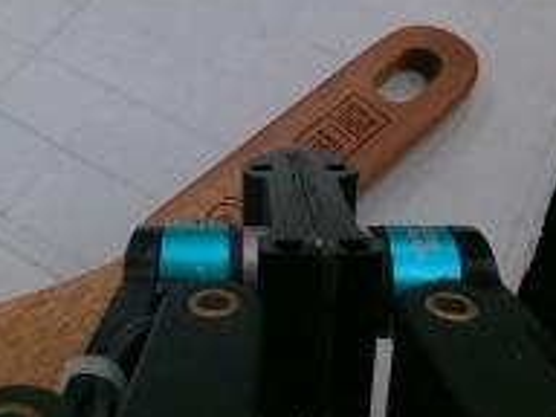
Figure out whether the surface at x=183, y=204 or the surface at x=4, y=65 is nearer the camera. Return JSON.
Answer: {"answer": "surface at x=183, y=204"}
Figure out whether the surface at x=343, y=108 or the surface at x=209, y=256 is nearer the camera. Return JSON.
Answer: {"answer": "surface at x=209, y=256"}
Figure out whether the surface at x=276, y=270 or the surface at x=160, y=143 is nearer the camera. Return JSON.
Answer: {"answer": "surface at x=276, y=270"}
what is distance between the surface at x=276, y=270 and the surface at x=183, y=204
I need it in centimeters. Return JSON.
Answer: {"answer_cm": 5.0}
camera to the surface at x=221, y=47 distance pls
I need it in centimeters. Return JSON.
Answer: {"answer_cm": 15.7}
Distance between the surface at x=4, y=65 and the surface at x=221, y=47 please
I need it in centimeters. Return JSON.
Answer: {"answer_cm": 5.4}
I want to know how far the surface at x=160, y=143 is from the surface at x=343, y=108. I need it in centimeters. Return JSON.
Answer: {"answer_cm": 4.2}
